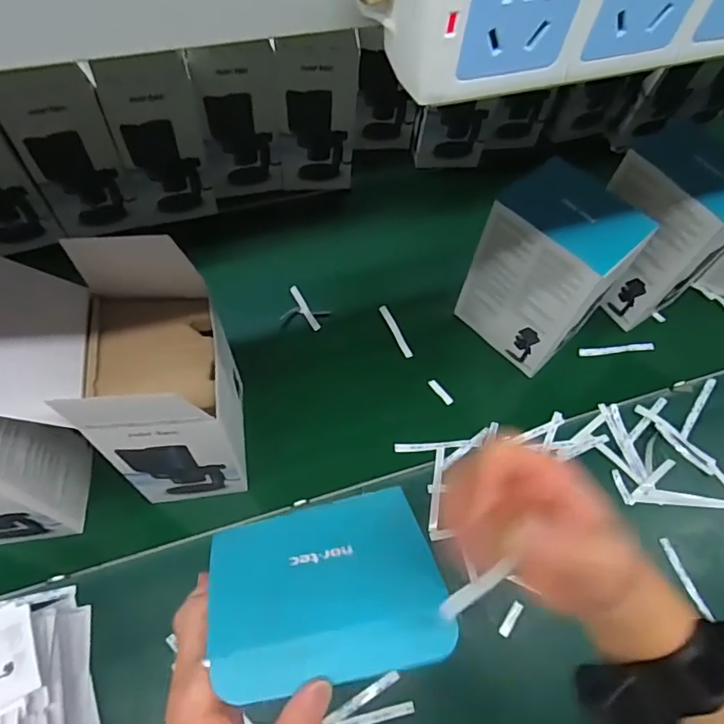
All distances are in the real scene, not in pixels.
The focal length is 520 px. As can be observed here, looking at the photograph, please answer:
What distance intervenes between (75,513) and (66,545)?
0.489 ft

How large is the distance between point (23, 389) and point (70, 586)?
24.9 centimetres

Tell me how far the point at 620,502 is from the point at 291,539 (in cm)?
48.3

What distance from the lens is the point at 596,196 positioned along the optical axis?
611 mm

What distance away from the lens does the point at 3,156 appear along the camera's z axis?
0.662 metres

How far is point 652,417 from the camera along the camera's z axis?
27.88 inches

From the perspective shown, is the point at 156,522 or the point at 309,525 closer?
the point at 309,525

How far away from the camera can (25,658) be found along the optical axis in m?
0.480

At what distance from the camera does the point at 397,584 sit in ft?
1.130

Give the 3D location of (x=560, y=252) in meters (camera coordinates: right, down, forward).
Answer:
(0.216, -0.119, 0.569)

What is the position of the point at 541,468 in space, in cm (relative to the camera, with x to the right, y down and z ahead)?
(9.3, 5.5, 27.2)

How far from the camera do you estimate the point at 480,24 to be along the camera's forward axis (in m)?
0.143

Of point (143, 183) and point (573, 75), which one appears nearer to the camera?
point (573, 75)

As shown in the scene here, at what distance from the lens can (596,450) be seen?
69.0cm

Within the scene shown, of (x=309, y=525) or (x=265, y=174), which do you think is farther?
(x=265, y=174)

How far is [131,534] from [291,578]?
484mm

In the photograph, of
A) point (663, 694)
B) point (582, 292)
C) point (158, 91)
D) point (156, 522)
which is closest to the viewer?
point (663, 694)

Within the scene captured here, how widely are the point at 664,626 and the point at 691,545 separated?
1.445 ft

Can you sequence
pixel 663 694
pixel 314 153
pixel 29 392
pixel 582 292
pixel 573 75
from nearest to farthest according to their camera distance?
pixel 573 75
pixel 663 694
pixel 29 392
pixel 582 292
pixel 314 153

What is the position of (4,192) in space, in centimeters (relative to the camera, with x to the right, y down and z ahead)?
(-47.4, -22.5, 69.6)

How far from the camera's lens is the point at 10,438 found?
0.471 m

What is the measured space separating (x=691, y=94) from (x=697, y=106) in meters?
0.034

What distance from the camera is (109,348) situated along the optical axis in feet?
1.582
